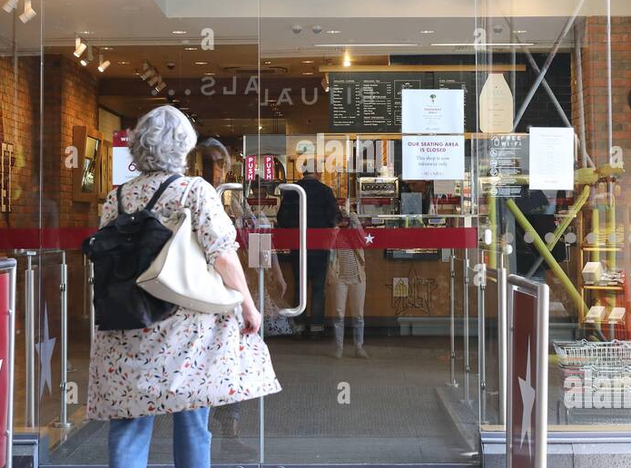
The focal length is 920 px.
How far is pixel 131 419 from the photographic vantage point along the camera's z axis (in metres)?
3.15

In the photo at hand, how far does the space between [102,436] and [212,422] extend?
636mm

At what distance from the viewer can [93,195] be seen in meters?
4.54

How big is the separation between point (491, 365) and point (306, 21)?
1.94m

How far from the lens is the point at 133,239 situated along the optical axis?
299 cm

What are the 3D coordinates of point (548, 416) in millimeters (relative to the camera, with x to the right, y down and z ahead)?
(1071, 838, 4239)

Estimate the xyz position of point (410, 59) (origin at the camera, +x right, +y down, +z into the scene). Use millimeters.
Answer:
(484, -887, 4649)

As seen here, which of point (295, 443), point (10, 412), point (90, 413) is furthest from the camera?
point (295, 443)

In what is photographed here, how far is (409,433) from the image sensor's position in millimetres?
4695

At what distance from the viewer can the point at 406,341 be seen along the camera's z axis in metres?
4.77

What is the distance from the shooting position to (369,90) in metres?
4.61

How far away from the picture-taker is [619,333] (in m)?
4.66

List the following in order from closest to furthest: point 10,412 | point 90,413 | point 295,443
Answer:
point 90,413 → point 10,412 → point 295,443

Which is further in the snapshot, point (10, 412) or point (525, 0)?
point (525, 0)

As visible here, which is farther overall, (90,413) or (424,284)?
(424,284)

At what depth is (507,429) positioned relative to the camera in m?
3.71

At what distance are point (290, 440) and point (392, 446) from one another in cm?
50

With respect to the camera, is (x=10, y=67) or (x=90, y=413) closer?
(x=90, y=413)

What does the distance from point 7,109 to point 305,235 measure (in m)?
1.63

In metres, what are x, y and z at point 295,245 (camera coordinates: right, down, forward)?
(-0.10, 0.05, 4.47)

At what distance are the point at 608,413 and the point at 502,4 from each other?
6.70 ft

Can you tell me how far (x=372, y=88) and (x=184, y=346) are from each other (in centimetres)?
201

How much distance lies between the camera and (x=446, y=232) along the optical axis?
179 inches
